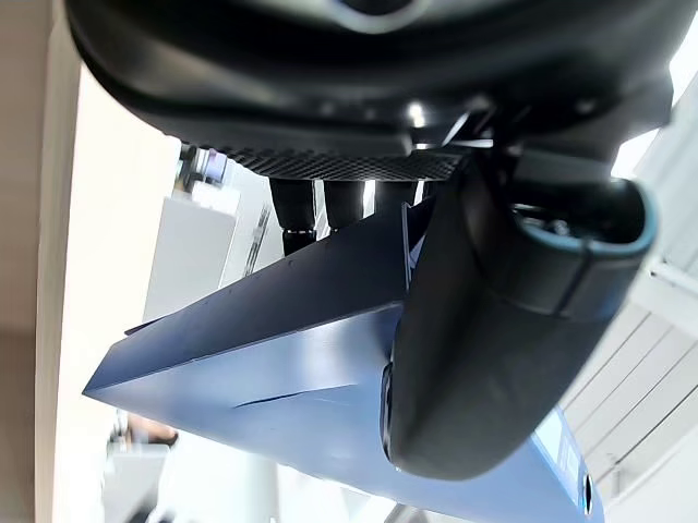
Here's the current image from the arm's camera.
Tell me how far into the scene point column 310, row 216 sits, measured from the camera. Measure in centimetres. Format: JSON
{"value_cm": 14.5}

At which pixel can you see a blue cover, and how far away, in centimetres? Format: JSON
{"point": [274, 349], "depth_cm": 12.1}

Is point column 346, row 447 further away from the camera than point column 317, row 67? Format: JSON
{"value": true}

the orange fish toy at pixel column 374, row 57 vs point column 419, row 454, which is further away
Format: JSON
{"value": null}

